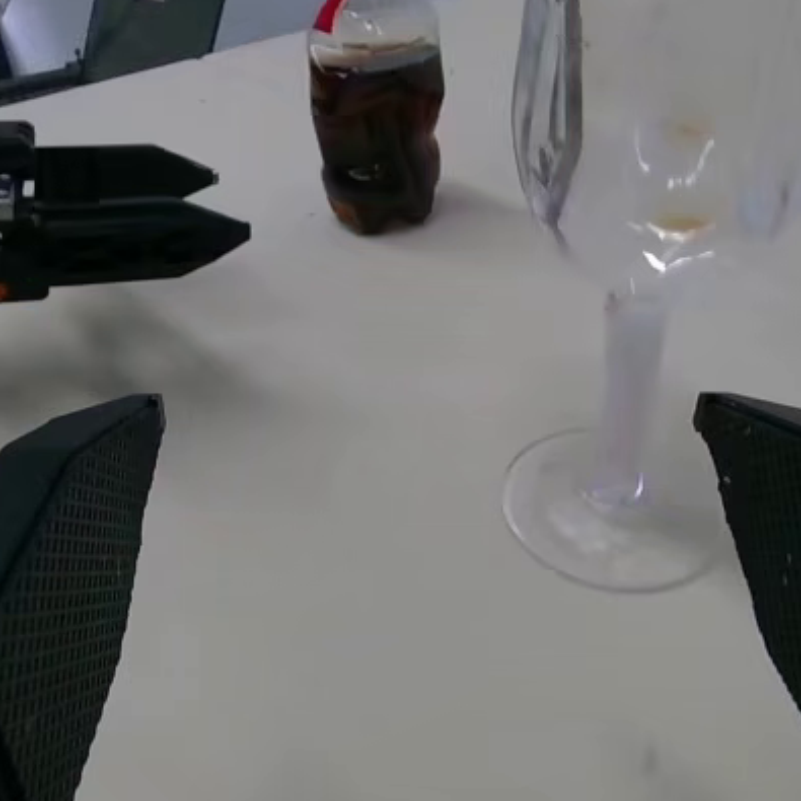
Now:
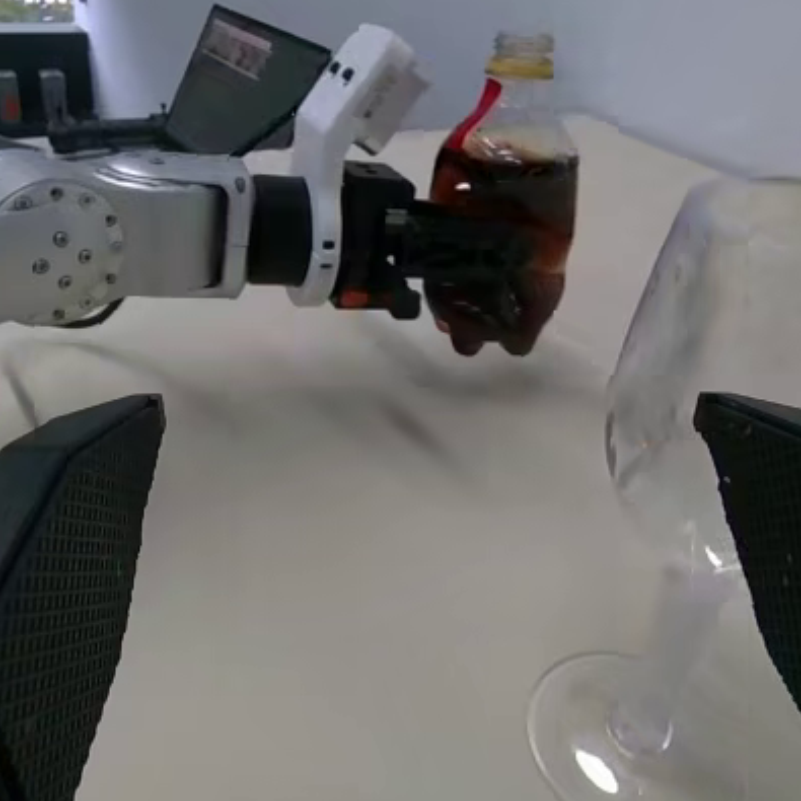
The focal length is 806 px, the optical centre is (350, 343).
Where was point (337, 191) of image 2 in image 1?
moved
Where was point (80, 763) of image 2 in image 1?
on the gripper
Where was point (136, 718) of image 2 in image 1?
hidden
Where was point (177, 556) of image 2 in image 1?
hidden
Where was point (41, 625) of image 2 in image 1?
on the gripper
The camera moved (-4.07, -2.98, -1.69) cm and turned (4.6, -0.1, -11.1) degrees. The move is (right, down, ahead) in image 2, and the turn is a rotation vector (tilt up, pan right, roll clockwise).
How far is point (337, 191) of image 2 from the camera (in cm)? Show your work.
Same point in image 1: it moved, so can't triangulate
Depth ≈ 32.9 cm
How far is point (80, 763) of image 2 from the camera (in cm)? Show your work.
Same point in image 1: it moves with the camera, so can't triangulate
Depth ≈ 7.3 cm
